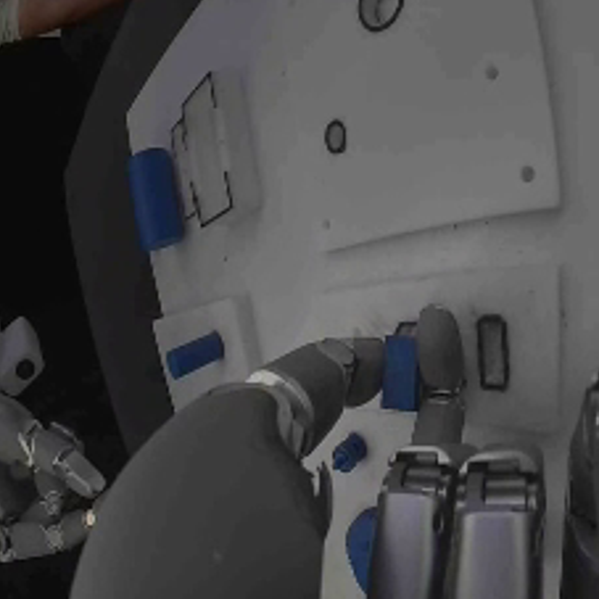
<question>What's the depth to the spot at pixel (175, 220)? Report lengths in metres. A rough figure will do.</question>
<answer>I'd estimate 0.27 metres.</answer>
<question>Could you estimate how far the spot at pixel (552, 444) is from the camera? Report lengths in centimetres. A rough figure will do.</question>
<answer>About 11 centimetres.</answer>
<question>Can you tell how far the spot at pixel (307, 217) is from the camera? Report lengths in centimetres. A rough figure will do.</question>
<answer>About 19 centimetres.</answer>
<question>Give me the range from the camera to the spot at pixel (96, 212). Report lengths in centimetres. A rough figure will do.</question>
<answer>About 47 centimetres.</answer>
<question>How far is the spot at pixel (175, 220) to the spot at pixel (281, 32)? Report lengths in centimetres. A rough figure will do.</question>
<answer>14 centimetres</answer>
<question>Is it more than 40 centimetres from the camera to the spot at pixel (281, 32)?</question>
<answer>No</answer>
